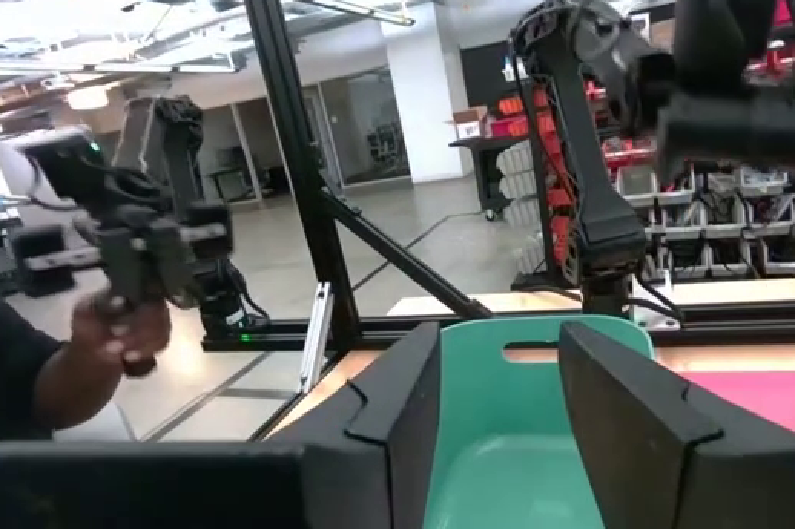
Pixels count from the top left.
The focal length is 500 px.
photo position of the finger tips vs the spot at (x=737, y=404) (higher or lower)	higher
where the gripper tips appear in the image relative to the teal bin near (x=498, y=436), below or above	above
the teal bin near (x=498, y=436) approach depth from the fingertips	0.278 m
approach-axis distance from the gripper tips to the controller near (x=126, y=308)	0.256 m
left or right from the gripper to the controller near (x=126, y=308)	left
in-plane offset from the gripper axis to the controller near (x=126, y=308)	left 0.271 m; down 0.122 m
